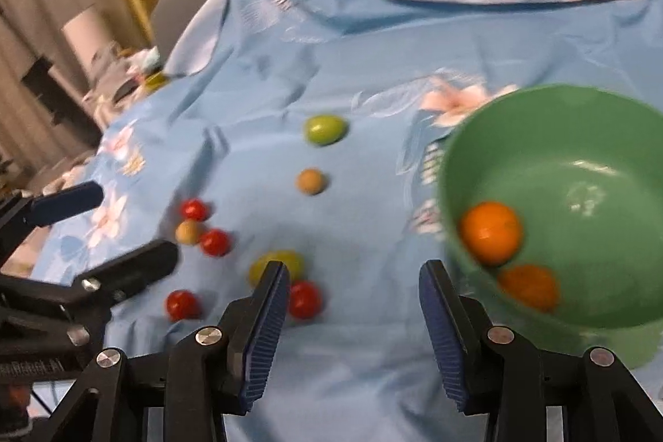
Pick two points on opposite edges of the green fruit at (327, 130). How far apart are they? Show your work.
Actual size ≈ 4.6 cm
Endpoints: (304, 130), (346, 130)
Size in the image = 346 − 304 = 42 px
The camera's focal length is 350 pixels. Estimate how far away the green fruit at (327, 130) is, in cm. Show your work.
Distance from the camera = focal length × actual size / size in the image = 350 × 4.6 / 42 = 38.3 cm
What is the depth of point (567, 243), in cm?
23.1
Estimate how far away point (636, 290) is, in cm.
18.2
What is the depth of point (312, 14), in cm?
59.0
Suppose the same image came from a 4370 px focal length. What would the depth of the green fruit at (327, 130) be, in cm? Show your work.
Distance from the camera = focal length × actual size / size in the image = 4370 × 4.6 / 42 = 478.6 cm
